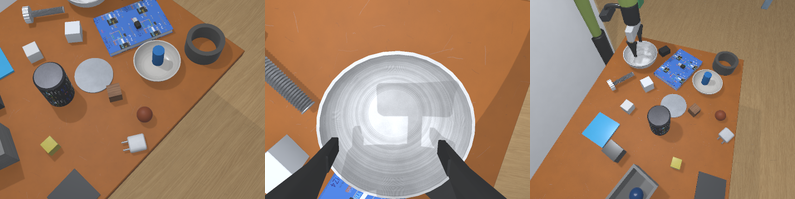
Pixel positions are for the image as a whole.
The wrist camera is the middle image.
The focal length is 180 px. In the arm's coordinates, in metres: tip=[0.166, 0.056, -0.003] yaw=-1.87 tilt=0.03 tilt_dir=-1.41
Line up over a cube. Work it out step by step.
Cube: at (276, 164)
Spot straight below the gripper: (387, 112)
Gap right in the image ≈ -0.121 m
Gap up in the image ≈ -0.048 m
Image right, in the arm's axes = (cos(yaw), sin(yaw)) = (cos(-1.87), sin(-1.87)) = (-0.295, -0.956)
Image up, in the arm's axes = (-sin(yaw), cos(yaw)) = (0.956, -0.295)
Move = gap right · image right + gap up · image up = -0.121 · (-0.295, -0.956) + (-0.048) · (0.956, -0.295) = (-0.010, 0.130) m
Target = tip + move = (0.166, 0.056) + (-0.010, 0.130) = (0.156, 0.186) m
Length of the move = √((-0.010)² + 0.130²) = 0.130 m
Lined up already (within 0.02 m)? 0.130 ≥ 0.02, so no
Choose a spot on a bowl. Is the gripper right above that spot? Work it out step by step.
Bowl: at (395, 123)
Spot straight below the gripper: (387, 112)
Gap right in the image ≈ 0.011 m
Gap up in the image ≈ -0.014 m
Image right, in the arm's axes = (cos(yaw), sin(yaw)) = (cos(-1.87), sin(-1.87)) = (-0.295, -0.956)
Image up, in the arm's axes = (-sin(yaw), cos(yaw)) = (0.956, -0.295)
Move = gap right · image right + gap up · image up = 0.011 · (-0.295, -0.956) + (-0.014) · (0.956, -0.295) = (-0.017, -0.006) m
Target = tip + move = (0.166, 0.056) + (-0.017, -0.006) = (0.149, 0.050) m
Length of the move = √((-0.017)² + (-0.006)²) = 0.018 m
Lined up (within 0.02 m)? 0.018 < 0.02, so yes
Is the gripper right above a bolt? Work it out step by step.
Bolt: at (267, 66)
Spot straight below the gripper: (387, 112)
Gap right in the image ≈ -0.125 m
Gap up in the image ≈ 0.058 m
Image right, in the arm's axes = (cos(yaw), sin(yaw)) = (cos(-1.87), sin(-1.87)) = (-0.295, -0.956)
Image up, in the arm's axes = (-sin(yaw), cos(yaw)) = (0.956, -0.295)
Move = gap right · image right + gap up · image up = -0.125 · (-0.295, -0.956) + 0.058 · (0.956, -0.295) = (0.092, 0.102) m
Target = tip + move = (0.166, 0.056) + (0.092, 0.102) = (0.258, 0.158) m
Length of the move = √(0.092² + 0.102²) = 0.137 m
Lined up (within 0.02 m)? 0.137 ≥ 0.02, so no
